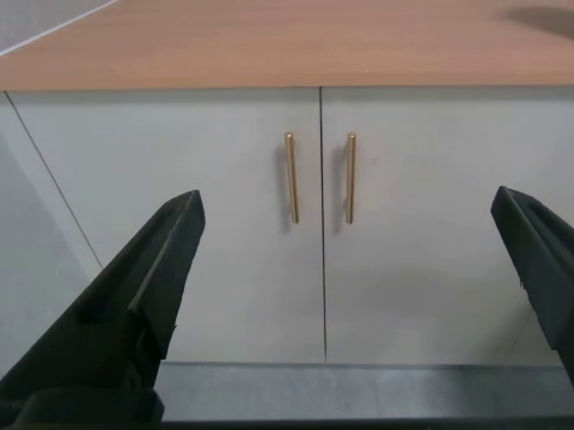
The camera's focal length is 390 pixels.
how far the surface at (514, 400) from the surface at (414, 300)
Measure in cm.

Approximately 44.1 cm.

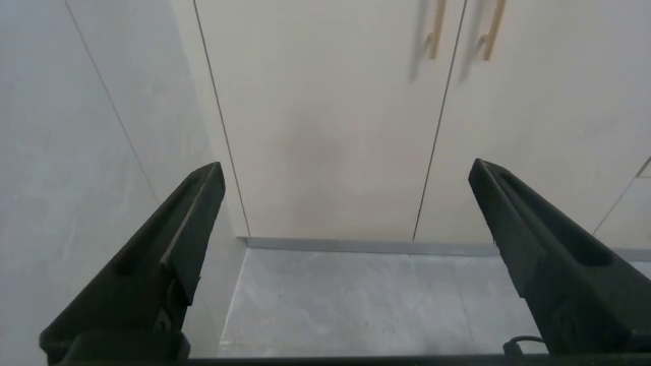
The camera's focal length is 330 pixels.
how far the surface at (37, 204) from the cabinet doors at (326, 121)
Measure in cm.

Approximately 42.7 cm.

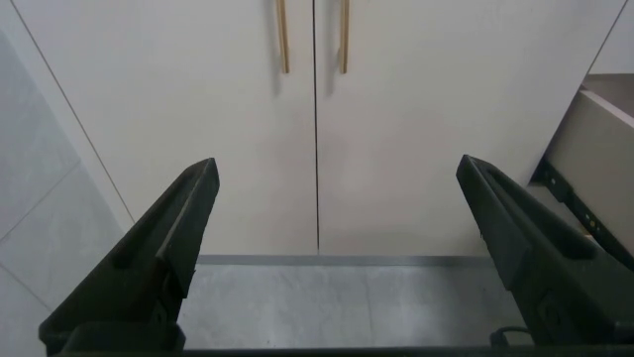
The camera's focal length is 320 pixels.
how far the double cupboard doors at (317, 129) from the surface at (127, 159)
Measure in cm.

Approximately 34.6 cm.

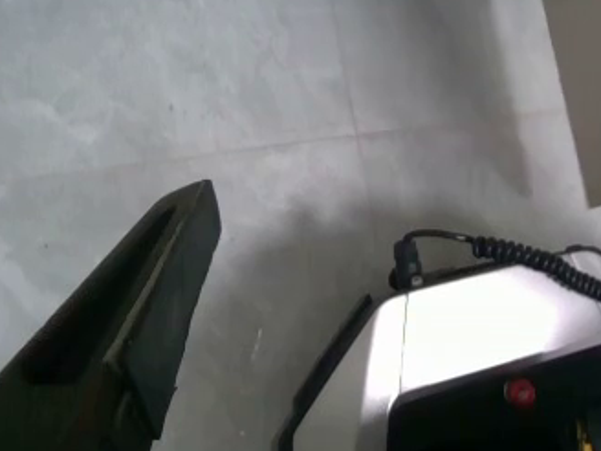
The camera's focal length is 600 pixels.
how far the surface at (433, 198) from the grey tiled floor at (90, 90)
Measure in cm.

Approximately 45.5 cm.

